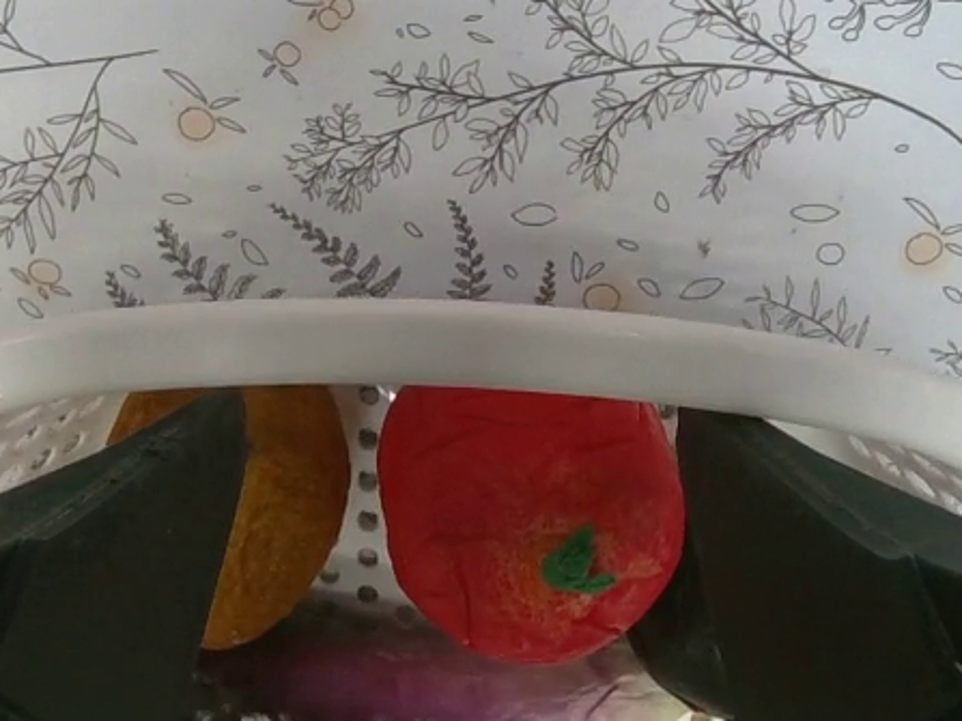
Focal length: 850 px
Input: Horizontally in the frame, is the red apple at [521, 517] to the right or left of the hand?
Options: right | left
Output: right
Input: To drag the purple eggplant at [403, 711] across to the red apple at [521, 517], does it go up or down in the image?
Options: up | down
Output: up
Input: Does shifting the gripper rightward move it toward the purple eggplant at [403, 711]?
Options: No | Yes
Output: No
